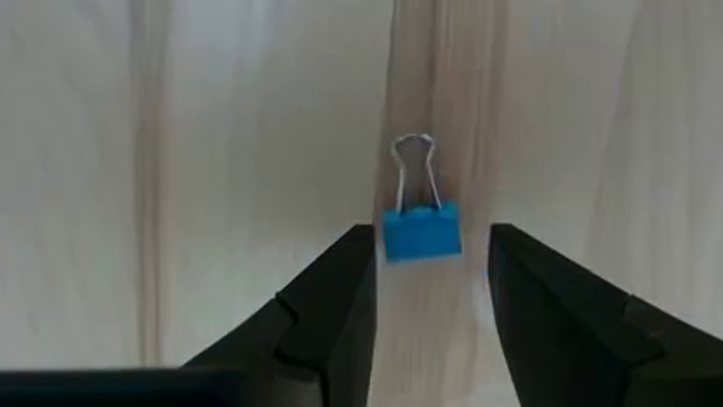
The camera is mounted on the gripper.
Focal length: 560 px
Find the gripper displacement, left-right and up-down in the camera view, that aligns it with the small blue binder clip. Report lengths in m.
0.000 m to the left; 0.001 m up.
